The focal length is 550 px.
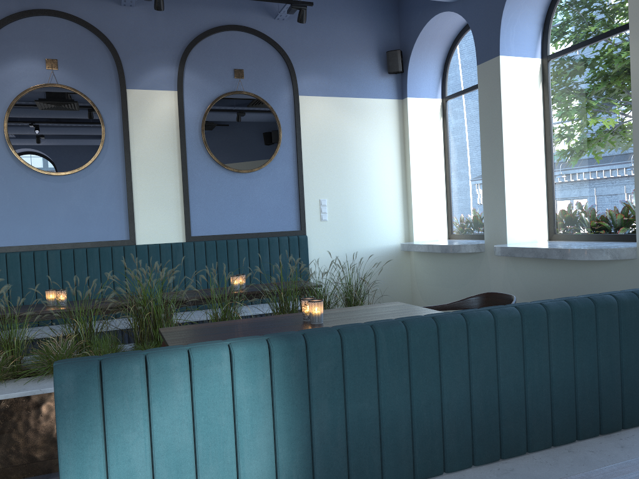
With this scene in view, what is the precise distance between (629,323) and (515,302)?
1116 mm

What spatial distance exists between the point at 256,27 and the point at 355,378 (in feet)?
16.6

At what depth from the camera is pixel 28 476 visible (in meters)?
2.94

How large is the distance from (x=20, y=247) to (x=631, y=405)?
4962mm

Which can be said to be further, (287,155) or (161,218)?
(287,155)

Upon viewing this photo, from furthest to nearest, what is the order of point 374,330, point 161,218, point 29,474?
point 161,218, point 29,474, point 374,330

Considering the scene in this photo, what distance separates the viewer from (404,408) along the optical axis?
169 centimetres

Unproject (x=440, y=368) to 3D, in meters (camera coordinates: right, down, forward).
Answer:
(0.38, 0.41, 1.75)

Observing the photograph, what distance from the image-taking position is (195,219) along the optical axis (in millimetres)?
5668

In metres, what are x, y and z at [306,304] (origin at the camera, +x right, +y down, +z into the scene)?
(-0.07, 0.34, 2.90)

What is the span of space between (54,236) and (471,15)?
4.46 meters

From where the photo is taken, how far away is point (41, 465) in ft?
9.70

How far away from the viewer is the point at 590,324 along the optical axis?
1.96 meters

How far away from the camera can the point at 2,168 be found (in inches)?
198

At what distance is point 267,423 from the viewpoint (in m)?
1.54

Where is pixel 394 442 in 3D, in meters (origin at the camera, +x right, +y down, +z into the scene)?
(0.23, 0.62, 1.68)

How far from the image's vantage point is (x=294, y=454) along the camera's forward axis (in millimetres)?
1565

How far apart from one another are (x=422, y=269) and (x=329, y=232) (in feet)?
3.77

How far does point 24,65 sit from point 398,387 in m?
4.96

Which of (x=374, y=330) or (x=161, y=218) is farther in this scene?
(x=161, y=218)

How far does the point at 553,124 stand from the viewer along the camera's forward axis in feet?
16.5

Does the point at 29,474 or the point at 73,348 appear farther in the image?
the point at 73,348

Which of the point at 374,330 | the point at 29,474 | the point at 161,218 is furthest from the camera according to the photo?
the point at 161,218
